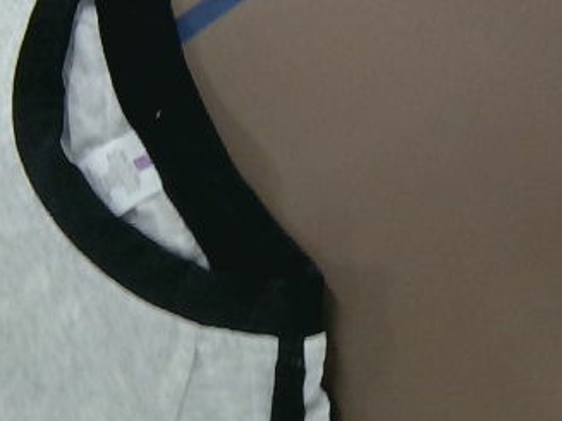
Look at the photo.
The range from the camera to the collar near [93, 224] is 30.7 centimetres.
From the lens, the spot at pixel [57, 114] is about 31.3 centimetres away.
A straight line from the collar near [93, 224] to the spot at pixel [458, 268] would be 13.5 centimetres long.
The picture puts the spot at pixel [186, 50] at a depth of 29.8 centimetres.
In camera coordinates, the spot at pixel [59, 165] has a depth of 31.2 centimetres.
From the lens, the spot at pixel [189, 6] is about 29.8 centimetres away.
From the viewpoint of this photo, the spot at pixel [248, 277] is 28.7 centimetres away.
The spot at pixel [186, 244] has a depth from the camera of 29.5 centimetres.
